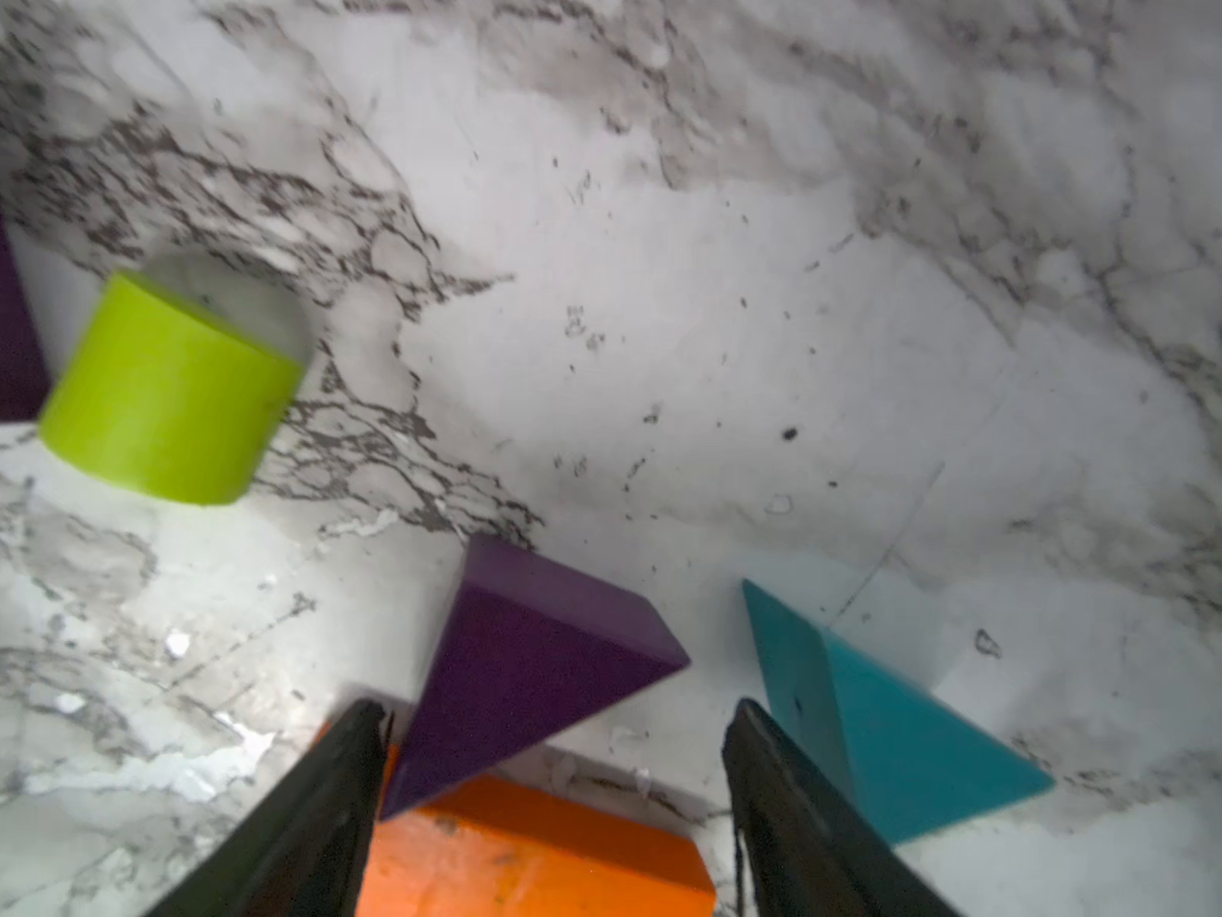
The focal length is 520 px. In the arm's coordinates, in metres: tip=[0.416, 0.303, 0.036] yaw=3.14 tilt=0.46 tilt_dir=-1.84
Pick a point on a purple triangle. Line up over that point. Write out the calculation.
Purple triangle: pixel (525, 659)
Going straight down, the gripper lands at: (554, 692)
Offset right in the picture ≈ -0.008 m
Offset up in the picture ≈ 0.017 m
Picture right, in the arm's axes = (cos(yaw), sin(yaw)) = (cos(3.14), sin(3.14)) = (-1.000, 0.002)
Picture up, in the arm's axes = (-sin(yaw), cos(yaw)) = (-0.002, -1.000)
Move = offset right * picture right + offset up * picture up = -0.008 * (-1.000, 0.002) + 0.017 * (-0.002, -1.000) = (0.008, -0.017) m
New position = tip + move = (0.416, 0.303) + (0.008, -0.017) = (0.424, 0.286) m
Length of the move = sqrt(0.008^2 + (-0.017)^2) = 0.019 m
Lined up to begin with (within 0.02 m)? 0.019 < 0.02, so yes
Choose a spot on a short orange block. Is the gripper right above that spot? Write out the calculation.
Short orange block: pixel (542, 850)
Going straight down, the gripper lands at: (554, 692)
Offset right in the picture ≈ -0.003 m
Offset up in the picture ≈ -0.026 m
Picture right, in the arm's axes = (cos(yaw), sin(yaw)) = (cos(3.14), sin(3.14)) = (-1.000, 0.002)
Picture up, in the arm's axes = (-sin(yaw), cos(yaw)) = (-0.002, -1.000)
Move = offset right * picture right + offset up * picture up = -0.003 * (-1.000, 0.002) + (-0.026) * (-0.002, -1.000) = (0.003, 0.026) m
New position = tip + move = (0.416, 0.303) + (0.003, 0.026) = (0.419, 0.329) m
Length of the move = sqrt(0.003^2 + 0.026^2) = 0.026 m
Lined up (within 0.02 m)? 0.026 >= 0.02, so no
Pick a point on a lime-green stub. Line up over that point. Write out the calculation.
Lime-green stub: pixel (169, 389)
Going straight down, the gripper lands at: (554, 692)
Offset right in the picture ≈ -0.067 m
Offset up in the picture ≈ 0.059 m
Picture right, in the arm's axes = (cos(yaw), sin(yaw)) = (cos(3.14), sin(3.14)) = (-1.000, 0.002)
Picture up, in the arm's axes = (-sin(yaw), cos(yaw)) = (-0.002, -1.000)
Move = offset right * picture right + offset up * picture up = -0.067 * (-1.000, 0.002) + 0.059 * (-0.002, -1.000) = (0.067, -0.059) m
New position = tip + move = (0.416, 0.303) + (0.067, -0.059) = (0.483, 0.244) m
Length of the move = sqrt(0.067^2 + (-0.059)^2) = 0.089 m
Lined up to begin with (within 0.02 m)? 0.089 >= 0.02, so no
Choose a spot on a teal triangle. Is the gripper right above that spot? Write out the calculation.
Teal triangle: pixel (875, 730)
Going straight down, the gripper lands at: (554, 692)
Offset right in the picture ≈ 0.054 m
Offset up in the picture ≈ 0.005 m (measured in the arm's xy plane; from this camera angle, the point appears below the landing spot)
Picture right, in the arm's axes = (cos(yaw), sin(yaw)) = (cos(3.14), sin(3.14)) = (-1.000, 0.002)
Picture up, in the arm's axes = (-sin(yaw), cos(yaw)) = (-0.002, -1.000)
Move = offset right * picture right + offset up * picture up = 0.054 * (-1.000, 0.002) + 0.005 * (-0.002, -1.000) = (-0.054, -0.005) m
New position = tip + move = (0.416, 0.303) + (-0.054, -0.005) = (0.362, 0.298) m
Length of the move = sqrt((-0.054)^2 + (-0.005)^2) = 0.054 m
Lined up (within 0.02 m)? 0.054 >= 0.02, so no
